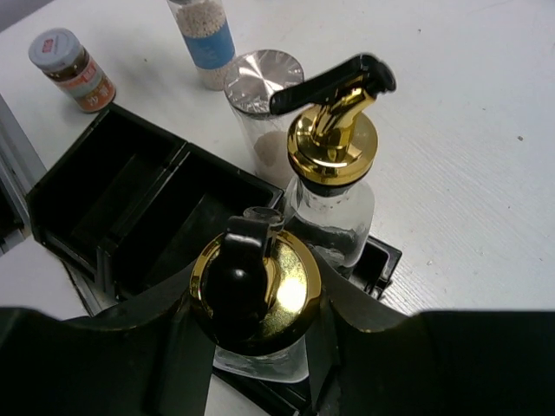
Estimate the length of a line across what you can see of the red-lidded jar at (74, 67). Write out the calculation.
Physical size ~ 5.8 cm
Opposite edges: (57, 85), (88, 54)
Size in pixels = sqrt((88 - 57)**2 + (85 - 54)**2) = 44 px
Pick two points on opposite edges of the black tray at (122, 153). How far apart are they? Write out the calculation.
Physical size ~ 18.1 cm
Opposite edges: (49, 250), (142, 120)
Size in pixels = sqrt((142 - 49)**2 + (250 - 120)**2) = 160 px
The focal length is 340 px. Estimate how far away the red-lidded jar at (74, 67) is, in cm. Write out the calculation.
Distance from the camera = focal length * physical size / size in pixels = 340 * 5.8 / 44 = 44.8 cm
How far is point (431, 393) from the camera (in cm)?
3.5
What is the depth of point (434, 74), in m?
0.449
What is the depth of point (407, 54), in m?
0.467
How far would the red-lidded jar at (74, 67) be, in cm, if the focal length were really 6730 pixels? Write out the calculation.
Distance from the camera = focal length * physical size / size in pixels = 6730 * 5.8 / 44 = 887.1 cm
